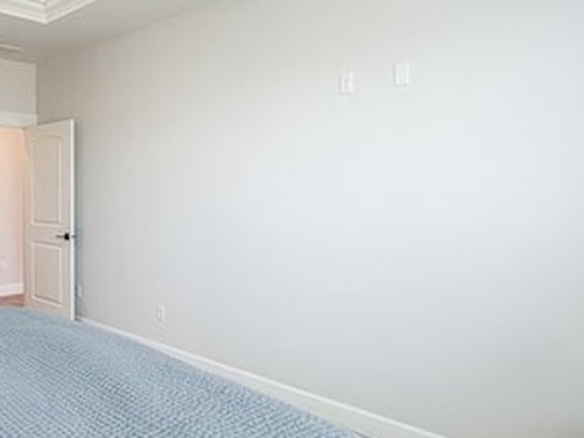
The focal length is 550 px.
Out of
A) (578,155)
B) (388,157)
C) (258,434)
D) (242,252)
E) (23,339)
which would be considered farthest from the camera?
(242,252)

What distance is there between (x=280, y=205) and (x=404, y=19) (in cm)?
119

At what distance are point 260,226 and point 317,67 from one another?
993mm

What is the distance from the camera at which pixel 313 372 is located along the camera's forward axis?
3.30m

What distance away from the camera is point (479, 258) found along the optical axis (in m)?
2.75

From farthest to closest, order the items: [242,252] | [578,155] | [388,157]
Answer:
[242,252] → [388,157] → [578,155]

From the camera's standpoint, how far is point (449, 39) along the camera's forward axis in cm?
278

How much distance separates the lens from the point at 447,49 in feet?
9.15

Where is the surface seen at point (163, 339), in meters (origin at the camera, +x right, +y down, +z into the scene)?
(-1.00, 0.92, 4.06)

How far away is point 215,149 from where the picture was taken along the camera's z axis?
12.0ft

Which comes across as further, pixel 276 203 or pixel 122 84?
pixel 122 84

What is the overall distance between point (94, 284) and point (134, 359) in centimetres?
308

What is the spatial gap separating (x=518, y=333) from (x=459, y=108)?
1.03 m

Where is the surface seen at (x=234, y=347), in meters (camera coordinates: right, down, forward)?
(-0.41, 0.86, 3.65)

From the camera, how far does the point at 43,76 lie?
488cm

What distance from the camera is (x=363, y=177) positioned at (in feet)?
10.0

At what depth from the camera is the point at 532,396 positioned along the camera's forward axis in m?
2.66

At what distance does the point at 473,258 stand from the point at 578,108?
2.43ft

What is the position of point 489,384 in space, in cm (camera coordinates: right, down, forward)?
(84, 75, 276)

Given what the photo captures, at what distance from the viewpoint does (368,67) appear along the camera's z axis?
3015 mm

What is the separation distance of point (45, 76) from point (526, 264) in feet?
14.1

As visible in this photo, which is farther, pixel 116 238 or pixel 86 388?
pixel 116 238

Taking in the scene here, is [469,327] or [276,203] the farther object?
[276,203]
